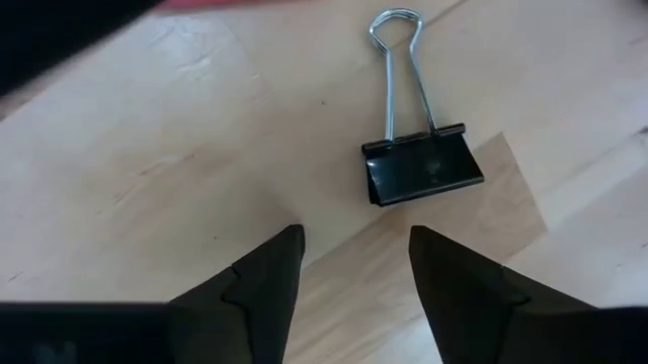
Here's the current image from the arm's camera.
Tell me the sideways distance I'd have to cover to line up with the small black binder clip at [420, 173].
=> 17 millimeters to the right
